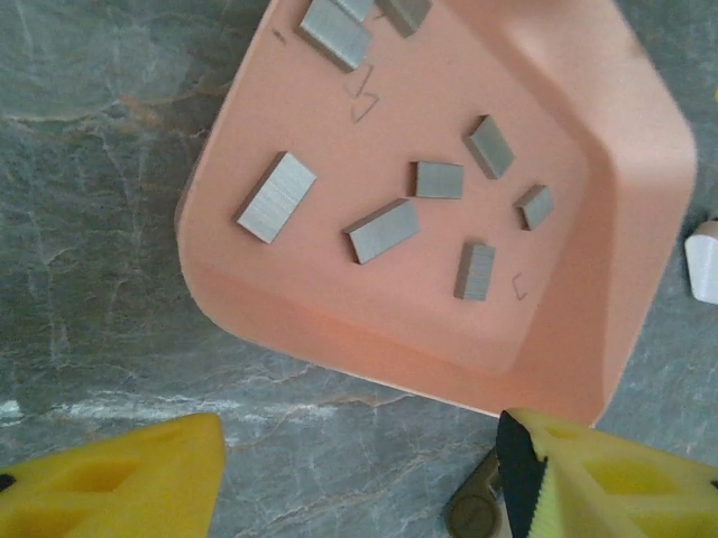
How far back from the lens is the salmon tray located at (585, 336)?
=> 19.3 cm
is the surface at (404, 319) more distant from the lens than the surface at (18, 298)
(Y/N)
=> Y
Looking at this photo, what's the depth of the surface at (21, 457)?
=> 11.3 cm
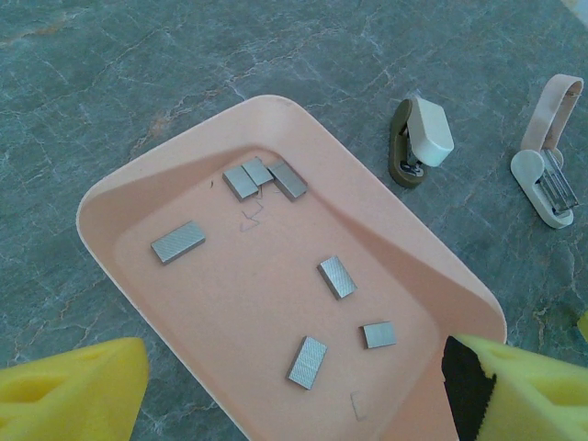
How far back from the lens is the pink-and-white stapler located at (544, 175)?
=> 28.0 cm
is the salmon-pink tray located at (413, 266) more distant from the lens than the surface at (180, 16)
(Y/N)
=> N
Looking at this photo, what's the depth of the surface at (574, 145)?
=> 34.2 cm
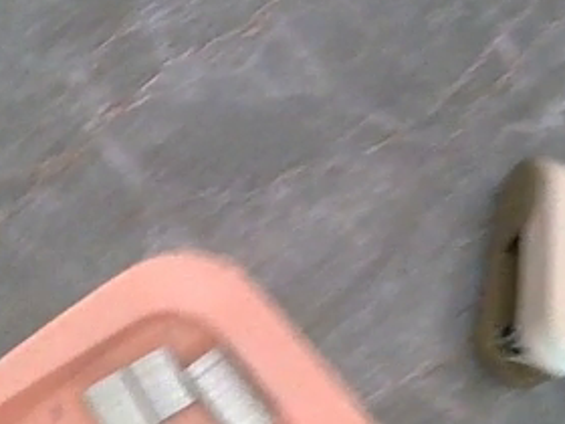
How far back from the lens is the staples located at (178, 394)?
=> 21.2 cm
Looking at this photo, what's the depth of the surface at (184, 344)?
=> 21.9 cm
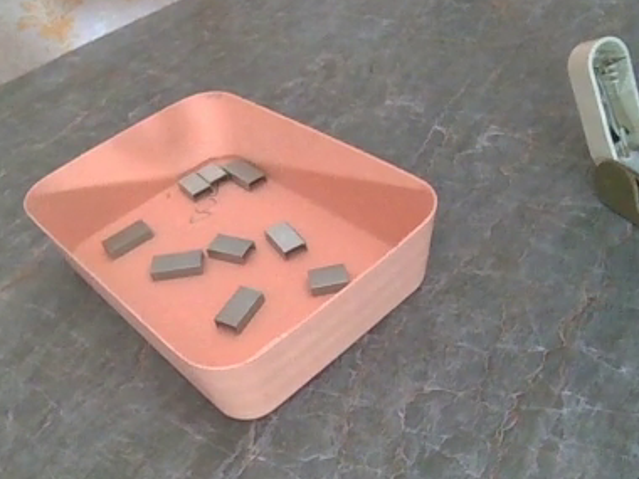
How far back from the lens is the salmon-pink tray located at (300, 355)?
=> 25.2 cm
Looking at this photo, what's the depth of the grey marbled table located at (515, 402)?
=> 25.3 cm
